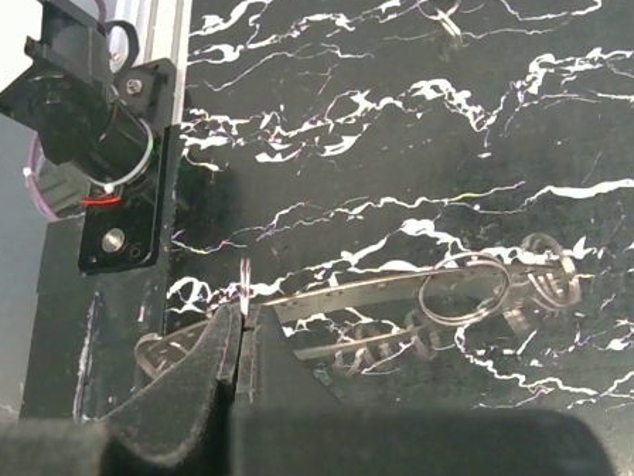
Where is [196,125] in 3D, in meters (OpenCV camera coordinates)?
(-0.100, -0.092, 0.499)

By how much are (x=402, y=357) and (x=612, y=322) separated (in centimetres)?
11.4

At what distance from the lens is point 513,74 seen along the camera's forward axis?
0.418 metres

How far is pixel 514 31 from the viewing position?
0.431m

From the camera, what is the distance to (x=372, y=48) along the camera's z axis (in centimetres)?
46.7

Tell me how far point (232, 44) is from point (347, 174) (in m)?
0.178

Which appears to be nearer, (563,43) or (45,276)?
(563,43)

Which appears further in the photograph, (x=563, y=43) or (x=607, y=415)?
(x=563, y=43)

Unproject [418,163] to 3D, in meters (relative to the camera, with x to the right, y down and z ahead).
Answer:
(0.066, -0.049, 0.415)

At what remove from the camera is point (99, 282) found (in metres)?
0.467

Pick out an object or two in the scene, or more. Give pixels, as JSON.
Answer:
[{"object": "keyring", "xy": [341, 296]}]

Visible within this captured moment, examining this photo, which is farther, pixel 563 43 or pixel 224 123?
pixel 224 123

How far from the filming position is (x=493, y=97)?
0.416 metres

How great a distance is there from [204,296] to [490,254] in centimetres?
19.4

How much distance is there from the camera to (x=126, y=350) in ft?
1.428

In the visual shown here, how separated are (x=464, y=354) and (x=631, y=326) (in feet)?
0.286

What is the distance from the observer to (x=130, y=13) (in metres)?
0.592

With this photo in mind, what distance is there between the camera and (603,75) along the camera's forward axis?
0.396 m
